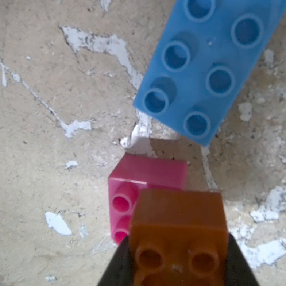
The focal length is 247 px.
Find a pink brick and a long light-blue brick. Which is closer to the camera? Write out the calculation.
Pink brick: at (147, 174), depth ≈ 10.8 cm
Long light-blue brick: at (219, 28), depth ≈ 7.9 cm
Depths: 7.9 < 10.8
Closer: long light-blue brick
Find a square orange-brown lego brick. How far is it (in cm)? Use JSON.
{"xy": [180, 233], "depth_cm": 7.8}
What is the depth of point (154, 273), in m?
0.082
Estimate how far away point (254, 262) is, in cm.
12.6
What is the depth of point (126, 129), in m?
0.116
